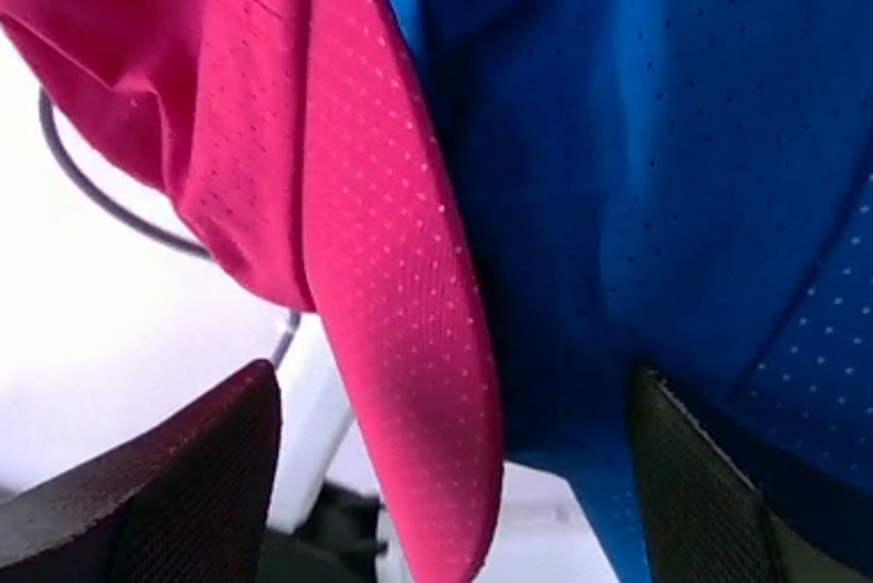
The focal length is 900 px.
As pictured, are the gripper fingers to the left or the right of the blue cap at pixel (639, 54)?
=> Left.
Determine if the blue cap at pixel (639, 54) sits right or left of the magenta brim at pixel (404, 399) in the picture.
=> Right.
Tell me whether the blue cap at pixel (639, 54) needs to go down or up in the image to reach the magenta brim at pixel (404, 399).
=> Down.
